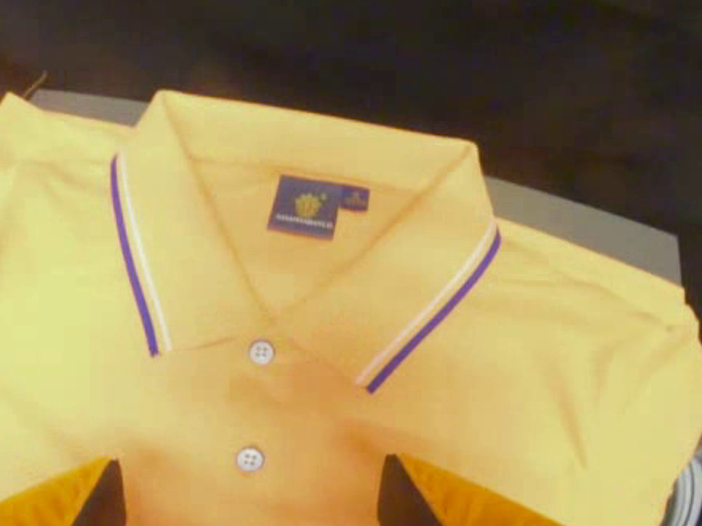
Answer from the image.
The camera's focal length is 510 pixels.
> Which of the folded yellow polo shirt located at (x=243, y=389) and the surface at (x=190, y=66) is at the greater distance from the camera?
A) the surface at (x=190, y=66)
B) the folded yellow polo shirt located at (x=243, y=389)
A) the surface at (x=190, y=66)
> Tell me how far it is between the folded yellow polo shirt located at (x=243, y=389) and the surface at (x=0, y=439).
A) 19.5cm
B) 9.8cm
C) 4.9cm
B) 9.8cm
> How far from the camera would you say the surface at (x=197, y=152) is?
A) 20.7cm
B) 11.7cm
A) 20.7cm
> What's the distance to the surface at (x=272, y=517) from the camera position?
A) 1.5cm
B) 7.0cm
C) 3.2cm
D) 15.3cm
D) 15.3cm
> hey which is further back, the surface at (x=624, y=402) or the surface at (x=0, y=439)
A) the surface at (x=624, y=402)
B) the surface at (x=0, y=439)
A) the surface at (x=624, y=402)
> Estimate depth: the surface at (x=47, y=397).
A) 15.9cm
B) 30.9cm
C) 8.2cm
A) 15.9cm
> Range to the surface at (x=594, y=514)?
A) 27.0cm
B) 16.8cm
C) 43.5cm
B) 16.8cm
